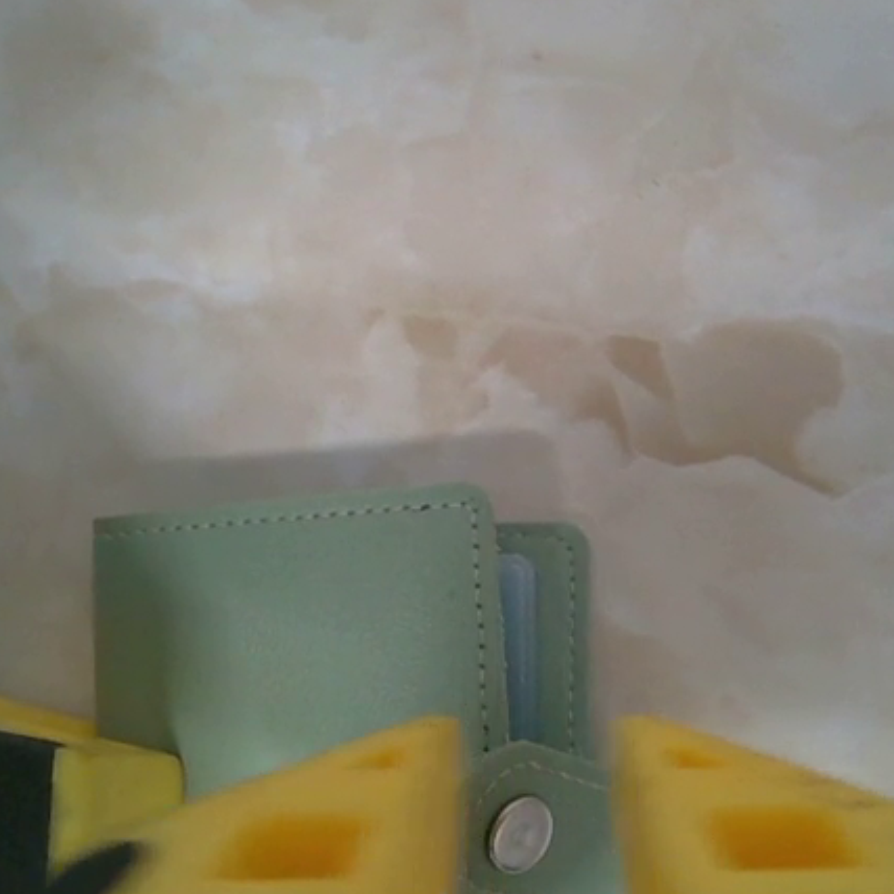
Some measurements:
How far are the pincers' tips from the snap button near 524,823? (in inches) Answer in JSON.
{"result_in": 0.9}
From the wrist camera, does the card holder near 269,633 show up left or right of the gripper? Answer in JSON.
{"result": "left"}
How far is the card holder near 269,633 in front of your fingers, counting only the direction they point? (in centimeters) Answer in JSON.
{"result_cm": 3.7}
